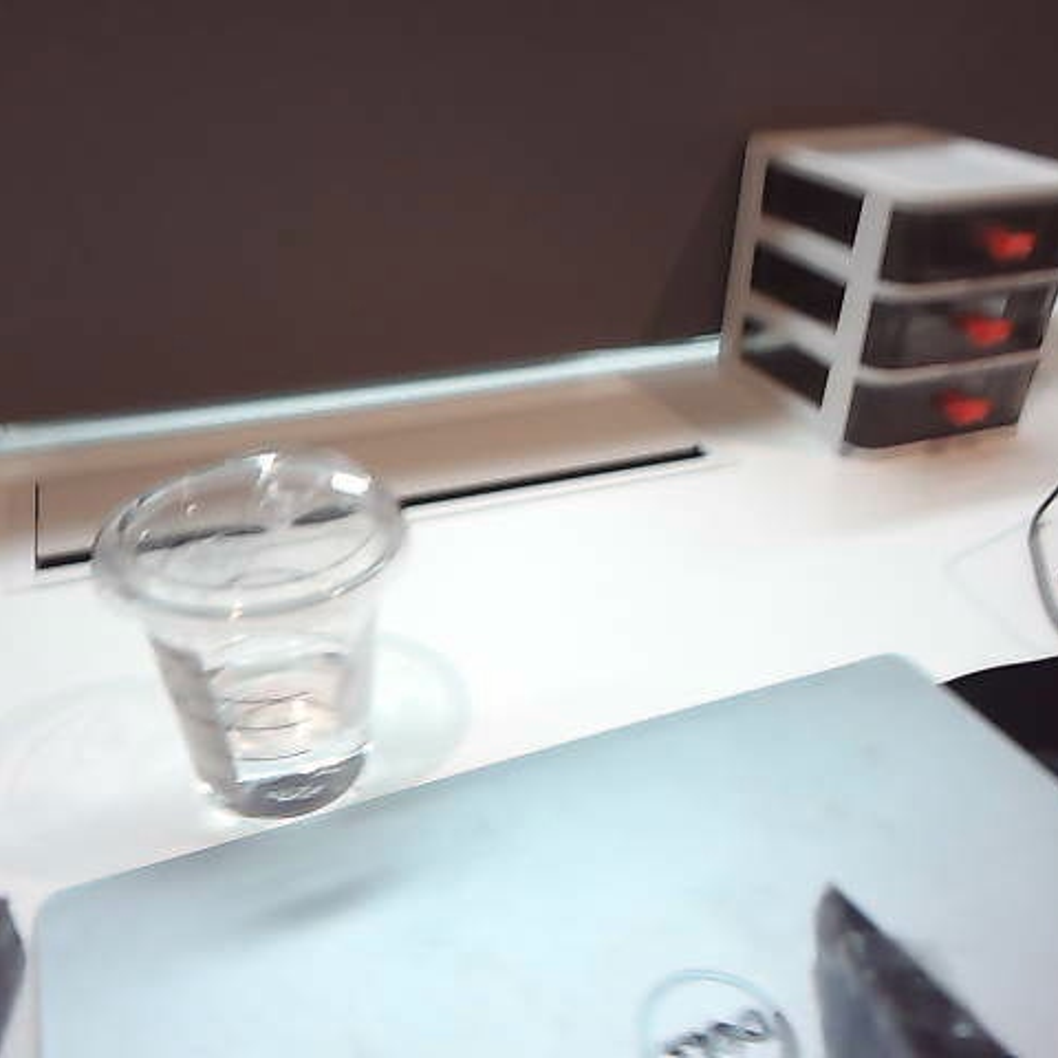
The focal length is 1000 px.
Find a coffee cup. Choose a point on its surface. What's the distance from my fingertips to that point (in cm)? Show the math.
Where the fingertips would meet: pixel (410, 932), depth ~ 9.5 cm
Coffee cup: pixel (254, 629), depth ~ 28.8 cm
Forward = object depth - fingertip depth = 28.8 - 9.5 = 19.3 cm
Right of the fingertips ~ -6.4 cm
Down from the fingertips ~ -1.0 cm
Distance = sqrt(forward**2 + right**2 + down**2) = sqrt(19.3**2 + (-6.4)**2 + (-1.0)**2) = 20.4 cm
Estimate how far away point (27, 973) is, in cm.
28.6
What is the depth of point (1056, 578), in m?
0.487
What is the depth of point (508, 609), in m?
0.460
